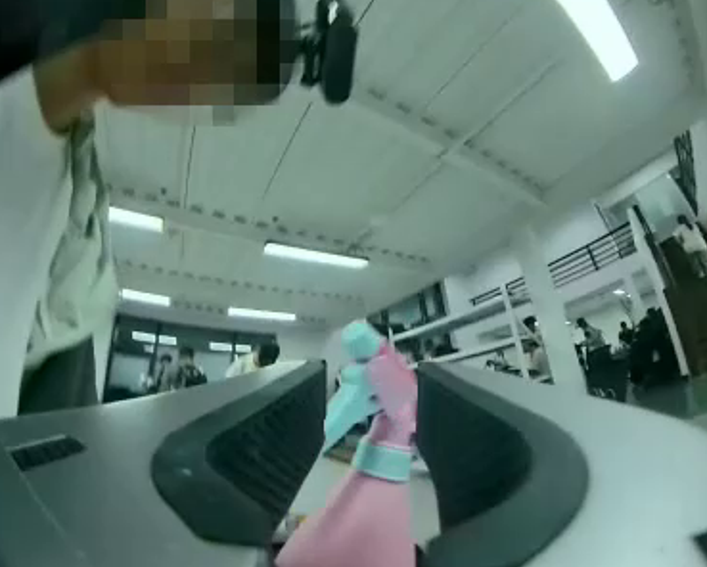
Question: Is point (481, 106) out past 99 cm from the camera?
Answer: yes

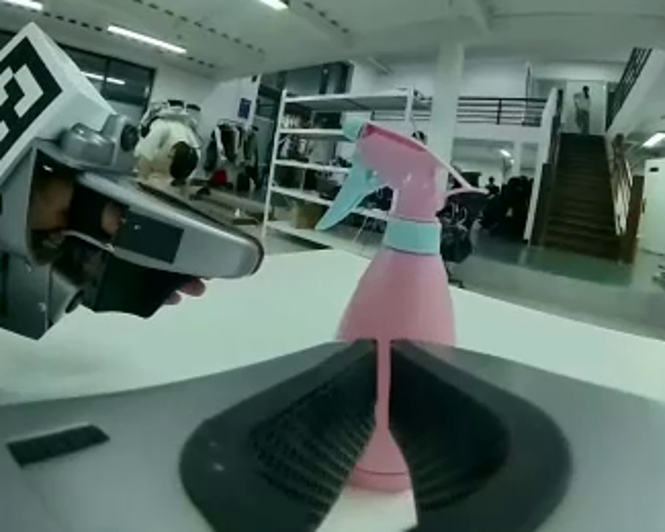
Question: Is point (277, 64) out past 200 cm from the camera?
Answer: yes

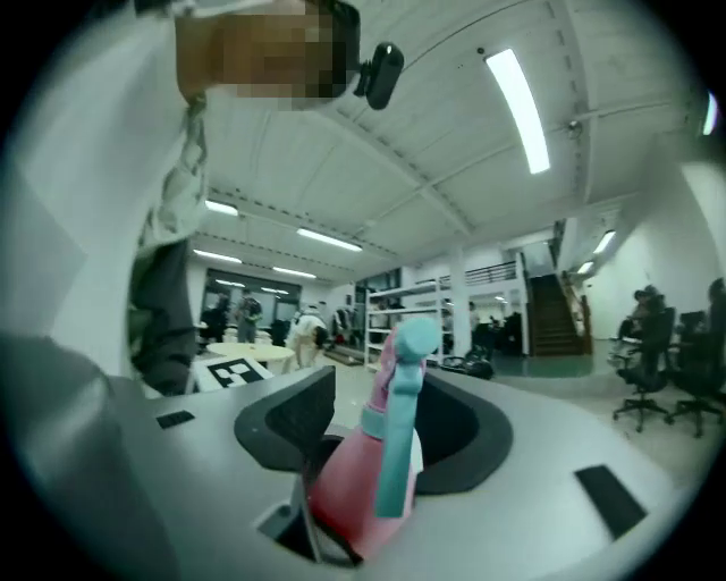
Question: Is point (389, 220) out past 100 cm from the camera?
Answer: yes

